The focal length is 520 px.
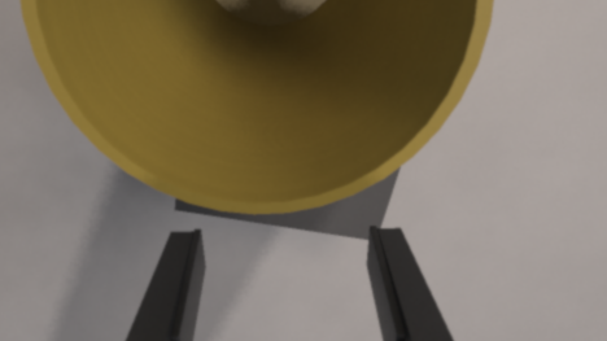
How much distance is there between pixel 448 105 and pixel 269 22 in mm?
115

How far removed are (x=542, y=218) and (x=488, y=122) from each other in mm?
61

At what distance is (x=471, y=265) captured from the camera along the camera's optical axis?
0.27 meters

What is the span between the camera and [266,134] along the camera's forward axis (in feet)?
0.46

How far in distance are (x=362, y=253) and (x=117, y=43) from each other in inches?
6.95

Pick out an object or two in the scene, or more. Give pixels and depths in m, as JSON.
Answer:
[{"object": "cup", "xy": [257, 51], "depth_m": 0.184}]

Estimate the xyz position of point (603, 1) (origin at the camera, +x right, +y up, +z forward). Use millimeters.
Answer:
(115, 65, 209)

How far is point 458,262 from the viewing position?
0.891 feet

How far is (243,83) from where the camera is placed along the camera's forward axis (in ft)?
0.53

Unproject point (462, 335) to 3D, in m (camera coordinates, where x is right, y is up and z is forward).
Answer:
(0.087, -0.091, 0.297)

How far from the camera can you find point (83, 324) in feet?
0.95

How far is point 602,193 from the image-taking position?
25.3 cm

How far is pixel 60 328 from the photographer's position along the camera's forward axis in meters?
0.29

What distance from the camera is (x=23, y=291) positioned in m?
0.28
